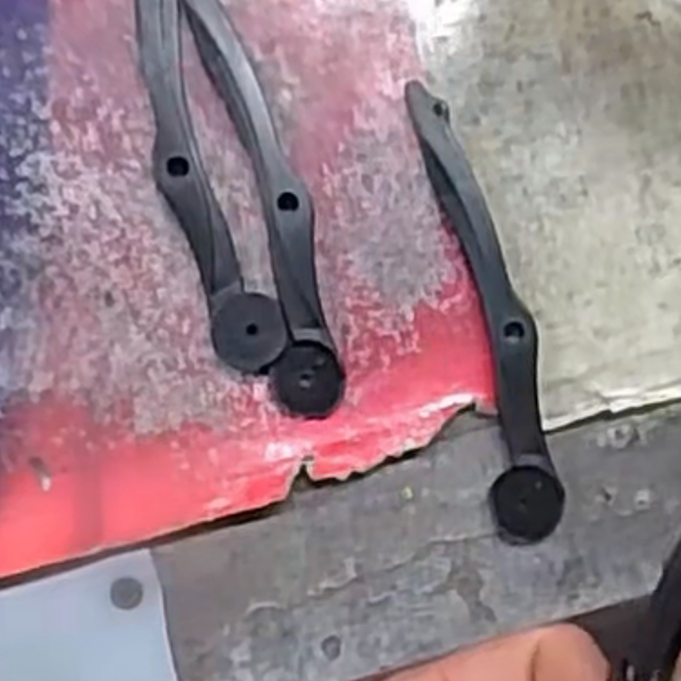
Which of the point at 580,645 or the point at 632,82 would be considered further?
the point at 632,82

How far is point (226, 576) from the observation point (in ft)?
1.000

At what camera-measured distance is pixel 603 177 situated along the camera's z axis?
0.307 m

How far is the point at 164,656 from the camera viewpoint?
299 millimetres

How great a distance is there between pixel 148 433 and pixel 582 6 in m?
0.150

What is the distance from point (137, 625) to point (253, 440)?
0.174 ft

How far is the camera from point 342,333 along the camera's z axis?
30.6 cm

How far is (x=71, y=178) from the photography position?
1.000 ft

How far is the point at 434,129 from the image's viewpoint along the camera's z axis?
30.3 centimetres

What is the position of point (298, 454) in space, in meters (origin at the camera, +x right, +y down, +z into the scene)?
(-0.010, 0.028, 0.302)

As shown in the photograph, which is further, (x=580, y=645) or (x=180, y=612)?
(x=180, y=612)

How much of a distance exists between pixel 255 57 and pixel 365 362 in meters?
0.078

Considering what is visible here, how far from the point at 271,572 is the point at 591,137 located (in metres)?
0.135

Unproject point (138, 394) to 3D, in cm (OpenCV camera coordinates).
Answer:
(-4.9, 1.4, 30.5)

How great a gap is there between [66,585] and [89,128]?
0.110 m

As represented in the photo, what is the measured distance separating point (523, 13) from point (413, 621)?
0.154m

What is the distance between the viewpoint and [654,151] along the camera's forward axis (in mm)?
307

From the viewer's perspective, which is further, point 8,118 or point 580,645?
point 8,118

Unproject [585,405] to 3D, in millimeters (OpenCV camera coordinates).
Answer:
(61, 16, 304)

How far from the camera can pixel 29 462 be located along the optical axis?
0.996 ft

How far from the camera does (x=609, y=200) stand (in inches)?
12.07
